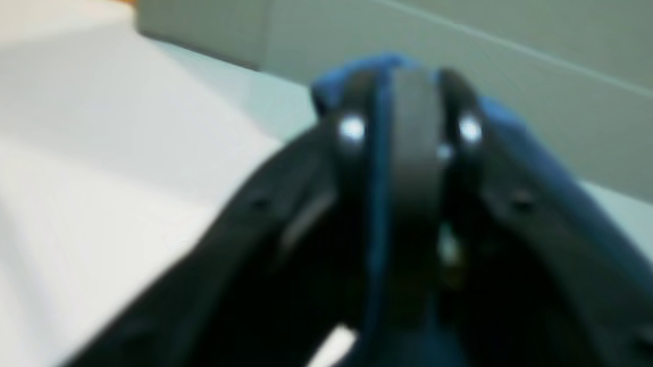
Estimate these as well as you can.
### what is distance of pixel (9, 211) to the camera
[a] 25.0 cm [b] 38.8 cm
b

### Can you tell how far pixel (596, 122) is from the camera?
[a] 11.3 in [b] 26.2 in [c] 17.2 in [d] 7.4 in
c

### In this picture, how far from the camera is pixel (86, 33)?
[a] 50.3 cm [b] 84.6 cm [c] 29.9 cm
a

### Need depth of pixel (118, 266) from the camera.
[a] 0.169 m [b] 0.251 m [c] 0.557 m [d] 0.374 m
d

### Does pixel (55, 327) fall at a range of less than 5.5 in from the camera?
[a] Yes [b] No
b

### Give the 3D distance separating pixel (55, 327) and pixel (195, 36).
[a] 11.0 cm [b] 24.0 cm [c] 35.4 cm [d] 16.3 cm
b

